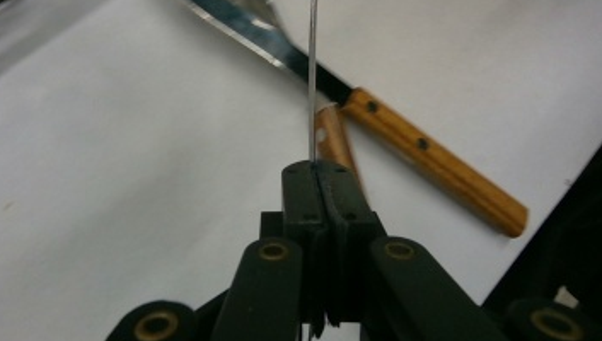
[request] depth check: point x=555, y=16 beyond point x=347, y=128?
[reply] yes
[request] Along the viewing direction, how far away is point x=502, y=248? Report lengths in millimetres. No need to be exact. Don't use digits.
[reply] one hundred seventy-seven millimetres
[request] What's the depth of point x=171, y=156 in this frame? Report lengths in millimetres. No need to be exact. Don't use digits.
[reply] one hundred fifty-four millimetres
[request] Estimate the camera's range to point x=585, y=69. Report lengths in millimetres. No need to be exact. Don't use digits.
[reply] two hundred eight millimetres
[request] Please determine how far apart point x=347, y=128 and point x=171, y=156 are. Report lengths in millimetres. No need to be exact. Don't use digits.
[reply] seventy-nine millimetres
